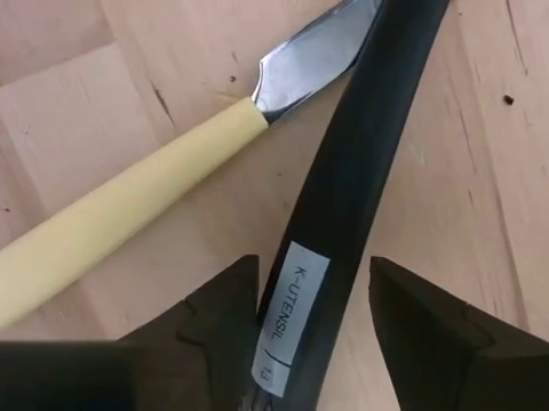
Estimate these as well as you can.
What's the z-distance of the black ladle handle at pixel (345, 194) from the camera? The depth is 3.3 in.
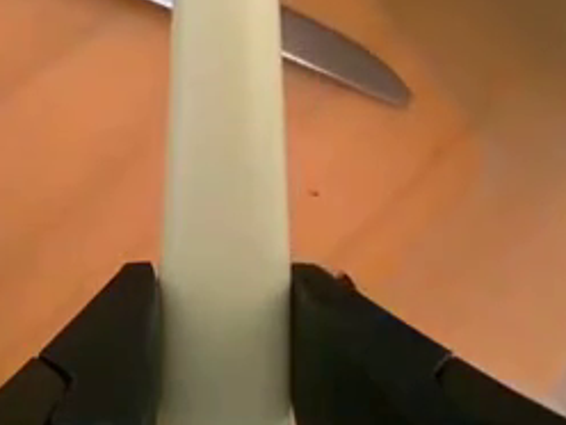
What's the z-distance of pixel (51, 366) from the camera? The depth is 2.8 in.
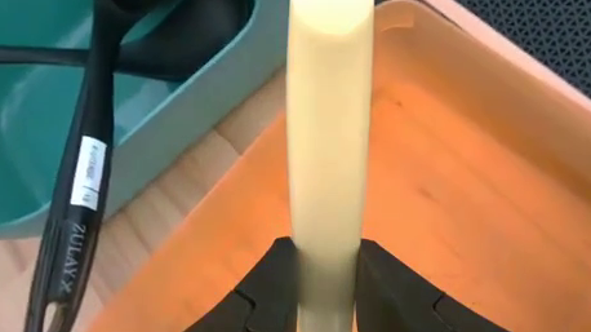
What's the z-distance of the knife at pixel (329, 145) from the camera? The depth is 3.7 in.
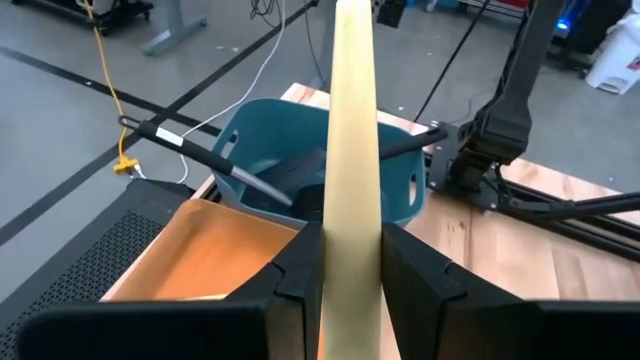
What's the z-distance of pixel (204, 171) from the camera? The depth is 65.2 in.
